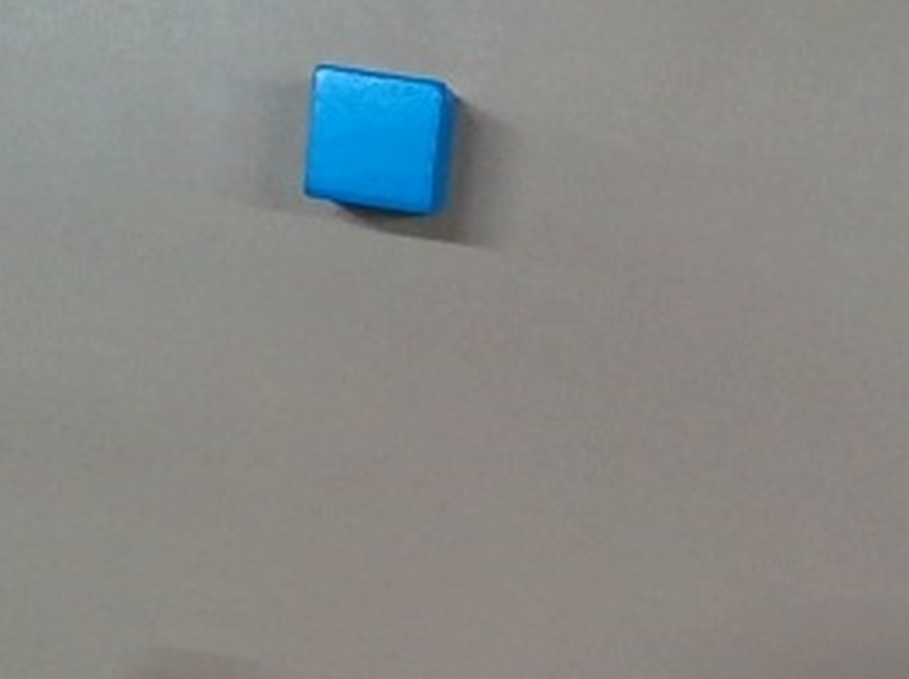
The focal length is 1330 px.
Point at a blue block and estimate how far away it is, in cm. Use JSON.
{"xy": [382, 128], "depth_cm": 51.1}
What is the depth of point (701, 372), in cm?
57.6
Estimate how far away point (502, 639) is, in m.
0.603
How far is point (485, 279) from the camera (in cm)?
56.8
